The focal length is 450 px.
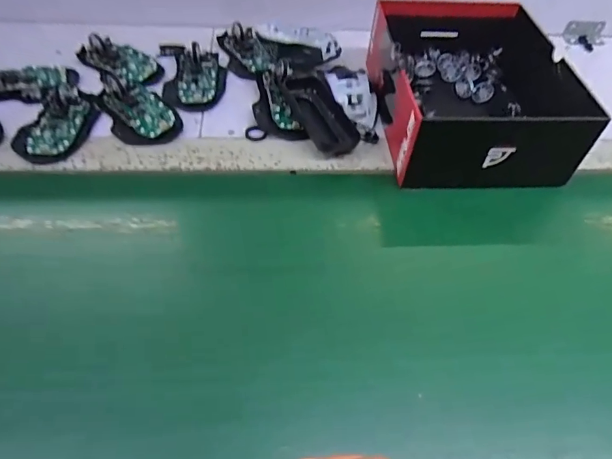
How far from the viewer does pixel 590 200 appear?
0.600 metres

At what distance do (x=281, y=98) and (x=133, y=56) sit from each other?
216mm

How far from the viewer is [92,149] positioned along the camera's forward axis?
1.604 ft

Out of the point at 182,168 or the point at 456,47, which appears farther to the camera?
the point at 456,47

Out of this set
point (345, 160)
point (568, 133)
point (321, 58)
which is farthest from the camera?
point (321, 58)

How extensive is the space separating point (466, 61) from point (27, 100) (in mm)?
550

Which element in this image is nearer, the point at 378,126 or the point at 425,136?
the point at 425,136

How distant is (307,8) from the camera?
1480 millimetres

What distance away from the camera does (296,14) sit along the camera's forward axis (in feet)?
4.831

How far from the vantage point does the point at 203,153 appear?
49.4cm

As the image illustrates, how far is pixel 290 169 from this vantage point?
48.8cm

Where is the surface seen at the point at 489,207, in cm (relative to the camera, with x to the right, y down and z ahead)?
(26.6, -3.3, 65.6)

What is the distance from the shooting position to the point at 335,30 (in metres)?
1.513

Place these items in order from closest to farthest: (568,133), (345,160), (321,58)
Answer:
(568,133) < (345,160) < (321,58)

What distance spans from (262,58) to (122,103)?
7.58 inches

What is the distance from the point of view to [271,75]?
21.55 inches

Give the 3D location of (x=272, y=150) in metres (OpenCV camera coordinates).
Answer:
(-0.037, -0.088, 0.504)

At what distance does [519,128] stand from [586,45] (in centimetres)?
37.3

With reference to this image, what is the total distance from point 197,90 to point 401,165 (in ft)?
0.864

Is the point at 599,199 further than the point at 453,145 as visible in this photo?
Yes

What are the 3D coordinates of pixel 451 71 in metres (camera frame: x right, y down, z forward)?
(0.196, -0.212, 0.607)

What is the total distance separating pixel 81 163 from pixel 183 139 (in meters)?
0.109

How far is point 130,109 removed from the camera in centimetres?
51.0
